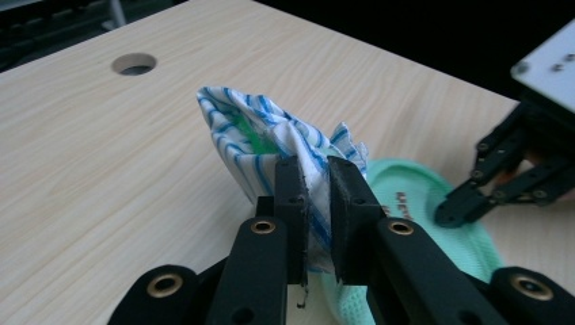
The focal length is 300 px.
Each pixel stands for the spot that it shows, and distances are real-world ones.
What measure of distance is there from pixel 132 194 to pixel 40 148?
0.100 meters

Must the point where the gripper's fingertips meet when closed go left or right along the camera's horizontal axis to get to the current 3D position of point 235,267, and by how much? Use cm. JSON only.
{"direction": "left", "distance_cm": 2.0}

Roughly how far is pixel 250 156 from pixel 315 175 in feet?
0.118

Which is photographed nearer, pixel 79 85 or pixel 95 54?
pixel 79 85

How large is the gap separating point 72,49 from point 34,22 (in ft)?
5.892

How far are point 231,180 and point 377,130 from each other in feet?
0.546

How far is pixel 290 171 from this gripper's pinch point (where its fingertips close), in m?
0.025

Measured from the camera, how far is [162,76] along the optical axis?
0.337m

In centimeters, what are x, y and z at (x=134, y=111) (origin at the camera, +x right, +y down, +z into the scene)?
(-15.3, -5.1, 29.4)

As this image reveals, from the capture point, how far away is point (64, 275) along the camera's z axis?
0.189 meters

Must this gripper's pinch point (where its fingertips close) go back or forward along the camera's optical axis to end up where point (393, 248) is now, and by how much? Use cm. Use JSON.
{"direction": "back", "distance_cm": 5.0}

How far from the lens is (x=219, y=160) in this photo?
0.265 m

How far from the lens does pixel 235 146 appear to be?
0.131m

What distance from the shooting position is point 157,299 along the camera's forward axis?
0.053 metres

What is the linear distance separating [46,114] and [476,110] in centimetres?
47.0

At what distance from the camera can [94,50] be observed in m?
0.355

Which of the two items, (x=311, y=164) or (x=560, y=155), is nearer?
(x=311, y=164)

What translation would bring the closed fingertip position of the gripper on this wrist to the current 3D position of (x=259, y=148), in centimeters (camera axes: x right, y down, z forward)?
(-2.2, -1.4, 2.0)

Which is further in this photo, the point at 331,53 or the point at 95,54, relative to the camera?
the point at 331,53

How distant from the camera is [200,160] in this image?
0.863ft

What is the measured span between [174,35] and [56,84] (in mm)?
155

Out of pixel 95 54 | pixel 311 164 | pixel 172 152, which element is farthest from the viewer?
pixel 95 54

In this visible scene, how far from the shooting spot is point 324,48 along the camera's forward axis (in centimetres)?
41.7

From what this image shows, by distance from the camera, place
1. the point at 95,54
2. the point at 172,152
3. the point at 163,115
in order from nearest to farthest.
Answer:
1. the point at 172,152
2. the point at 163,115
3. the point at 95,54

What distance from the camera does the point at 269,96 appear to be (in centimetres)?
33.3

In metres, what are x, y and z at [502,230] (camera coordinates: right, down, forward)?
(0.183, 0.058, 0.249)

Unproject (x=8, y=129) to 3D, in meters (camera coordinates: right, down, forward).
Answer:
(-0.250, -0.030, 0.262)
